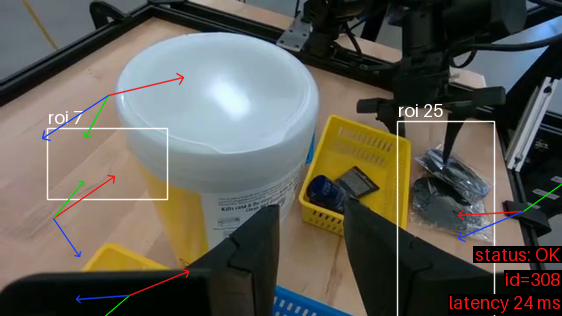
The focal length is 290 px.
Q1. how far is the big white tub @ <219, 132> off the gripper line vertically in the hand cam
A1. 2.5 centimetres up

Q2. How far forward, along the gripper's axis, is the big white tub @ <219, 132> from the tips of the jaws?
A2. 2.6 centimetres

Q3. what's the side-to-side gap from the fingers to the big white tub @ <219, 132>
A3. 3.8 centimetres left

